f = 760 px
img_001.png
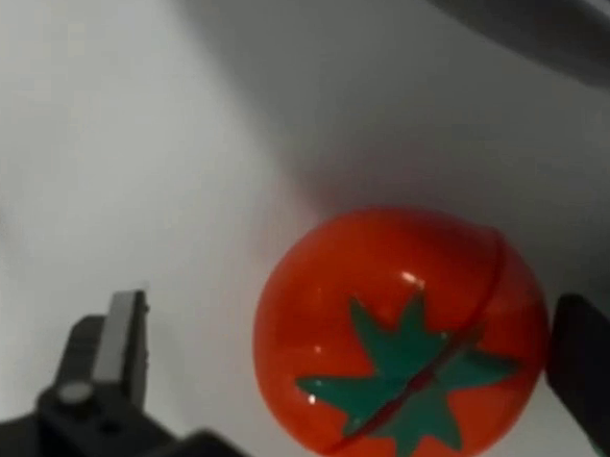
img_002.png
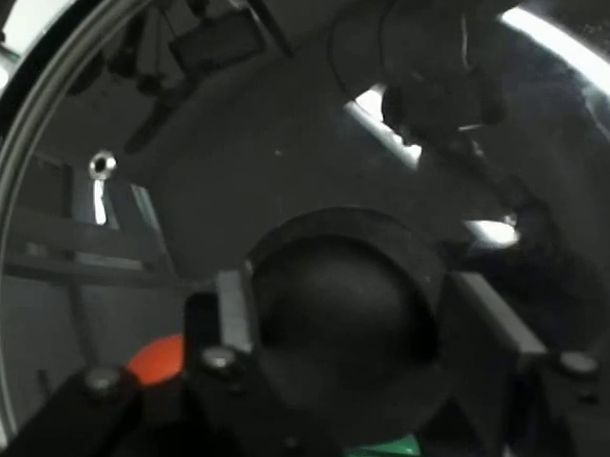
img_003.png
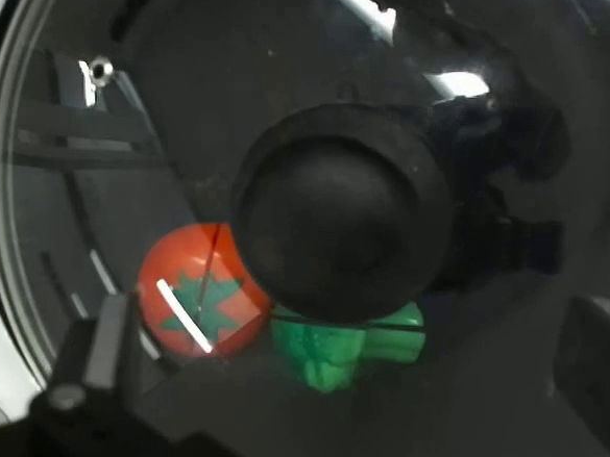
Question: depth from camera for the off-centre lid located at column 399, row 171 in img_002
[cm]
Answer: The depth at the off-centre lid located at column 399, row 171 in img_002 is 21.0 centimetres.

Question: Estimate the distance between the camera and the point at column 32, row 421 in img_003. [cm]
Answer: The camera sees the point at column 32, row 421 in img_003 at a depth of 10.8 centimetres.

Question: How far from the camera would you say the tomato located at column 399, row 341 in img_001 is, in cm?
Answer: From the look of it, the tomato located at column 399, row 341 in img_001 is 14.7 centimetres from the camera.

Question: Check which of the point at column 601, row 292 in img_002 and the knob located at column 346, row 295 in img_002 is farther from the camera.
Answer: From the camera's viewpoint, the farther of the point at column 601, row 292 in img_002 and the knob located at column 346, row 295 in img_002 is the point at column 601, row 292 in img_002.

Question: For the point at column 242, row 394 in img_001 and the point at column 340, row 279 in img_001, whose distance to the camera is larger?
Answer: Checking the point at column 242, row 394 in img_001 against the point at column 340, row 279 in img_001, the farther from the camera turns out to be the point at column 242, row 394 in img_001.

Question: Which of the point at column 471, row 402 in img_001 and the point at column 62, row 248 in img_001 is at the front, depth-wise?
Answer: Measured from the camera, the closer of the point at column 471, row 402 in img_001 and the point at column 62, row 248 in img_001 is the point at column 471, row 402 in img_001.

